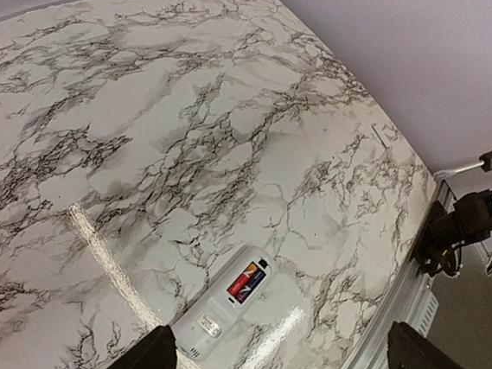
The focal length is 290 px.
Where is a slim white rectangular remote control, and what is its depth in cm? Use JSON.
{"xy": [207, 322], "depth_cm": 25.3}
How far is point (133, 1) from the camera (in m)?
0.41
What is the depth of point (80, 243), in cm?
24.0
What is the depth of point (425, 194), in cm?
60.3
